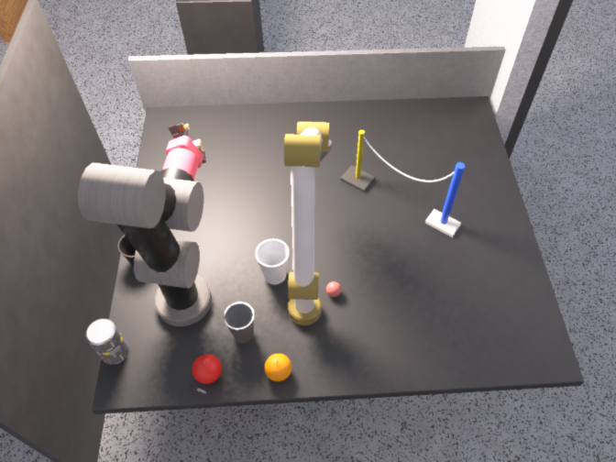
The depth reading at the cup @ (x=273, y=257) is 1.5 metres.
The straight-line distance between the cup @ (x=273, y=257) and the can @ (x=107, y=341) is 0.5 metres.
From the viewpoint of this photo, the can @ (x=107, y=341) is 1.3 metres away.
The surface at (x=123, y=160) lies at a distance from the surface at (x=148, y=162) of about 1.0 metres.
